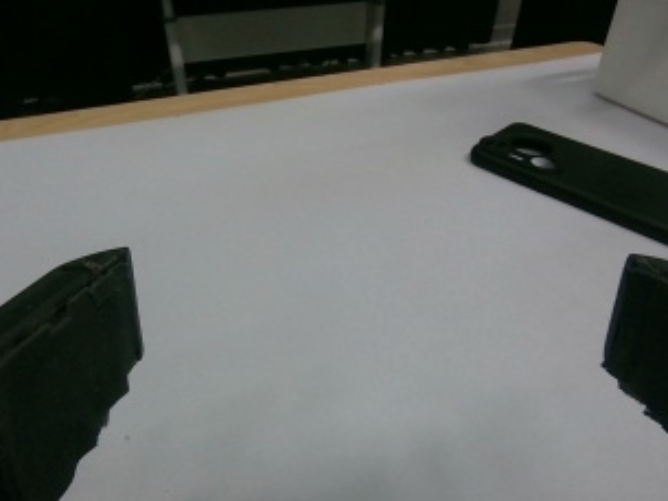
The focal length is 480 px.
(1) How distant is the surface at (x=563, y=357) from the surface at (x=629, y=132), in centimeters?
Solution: ~27.8 cm
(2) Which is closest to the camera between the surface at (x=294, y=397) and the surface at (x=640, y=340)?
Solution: the surface at (x=640, y=340)
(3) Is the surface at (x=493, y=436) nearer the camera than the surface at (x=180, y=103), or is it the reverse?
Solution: the surface at (x=493, y=436)
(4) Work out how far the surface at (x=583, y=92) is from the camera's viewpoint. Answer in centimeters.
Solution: ~46.9 cm
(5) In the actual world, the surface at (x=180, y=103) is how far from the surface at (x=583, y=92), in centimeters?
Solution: ~39.9 cm
